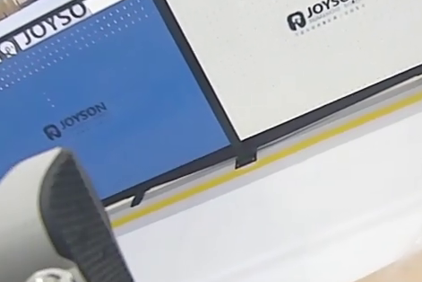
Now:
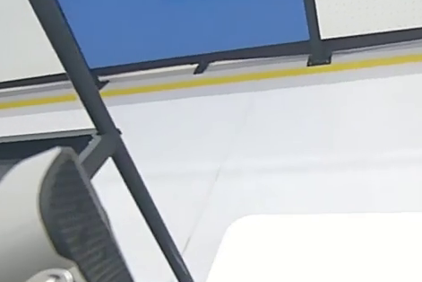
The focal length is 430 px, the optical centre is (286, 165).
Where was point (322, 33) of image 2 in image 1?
[240, 135]
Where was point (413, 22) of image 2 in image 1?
[318, 101]
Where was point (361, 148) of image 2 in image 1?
[296, 235]
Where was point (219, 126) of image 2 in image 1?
[161, 251]
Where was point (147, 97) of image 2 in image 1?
hidden
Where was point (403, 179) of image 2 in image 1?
[339, 254]
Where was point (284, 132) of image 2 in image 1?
[222, 240]
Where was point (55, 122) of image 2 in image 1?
out of view
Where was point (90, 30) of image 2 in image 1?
hidden
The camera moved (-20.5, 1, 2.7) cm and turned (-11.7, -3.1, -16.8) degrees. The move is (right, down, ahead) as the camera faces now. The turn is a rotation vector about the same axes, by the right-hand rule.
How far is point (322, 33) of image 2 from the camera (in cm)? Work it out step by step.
In image 1: (240, 135)
Lens distortion: small
Without the rotation = (240, 135) rotated by (11.7, 3.1, 16.8) degrees = (286, 37)
Shift in x = 286 - 322 = -36 px
Pixels from centre = 286 - 286 = 0 px
Depth = (focal length * move right - pixels from centre * move ahead) / shift = (430 * (-20.5) - 0 * 2.7) / (-36) = (-8815 - 0) / (-36) = -8815 / (-36) = 244.9 cm
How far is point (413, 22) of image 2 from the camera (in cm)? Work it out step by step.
In image 1: (318, 101)
Lens distortion: small
Without the rotation = (318, 101) rotated by (11.7, 3.1, 16.8) degrees = (375, 24)
Shift in x = 375 - 413 = -38 px
Pixels from centre = 375 - 286 = 89 px
Depth = (focal length * move right - pixels from centre * move ahead) / shift = (430 * (-20.5) - 89 * 2.7) / (-38) = (-8815 - 240.3) / (-38) = -9055.3 / (-38) = 238.3 cm
